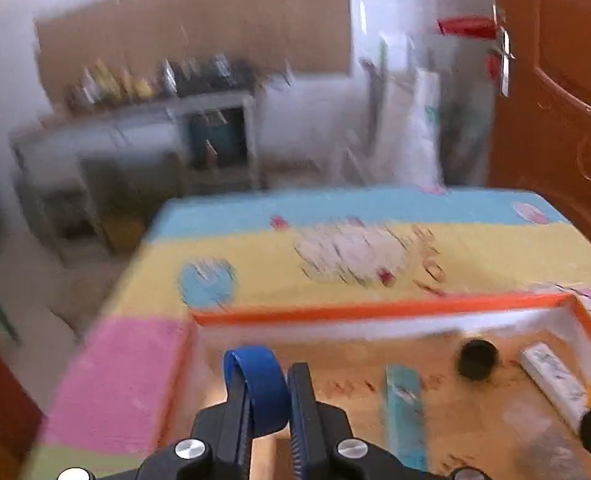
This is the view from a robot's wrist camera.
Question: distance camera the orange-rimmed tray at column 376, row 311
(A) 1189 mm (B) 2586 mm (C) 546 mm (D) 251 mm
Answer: D

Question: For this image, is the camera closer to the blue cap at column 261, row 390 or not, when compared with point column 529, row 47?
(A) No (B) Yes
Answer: B

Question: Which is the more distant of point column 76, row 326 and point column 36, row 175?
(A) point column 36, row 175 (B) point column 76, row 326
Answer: A

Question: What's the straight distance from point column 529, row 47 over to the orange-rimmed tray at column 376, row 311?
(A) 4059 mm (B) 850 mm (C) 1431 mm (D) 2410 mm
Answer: B

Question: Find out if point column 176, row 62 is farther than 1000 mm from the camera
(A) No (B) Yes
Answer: B

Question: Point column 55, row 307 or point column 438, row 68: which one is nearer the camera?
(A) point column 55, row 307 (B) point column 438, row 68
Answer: A

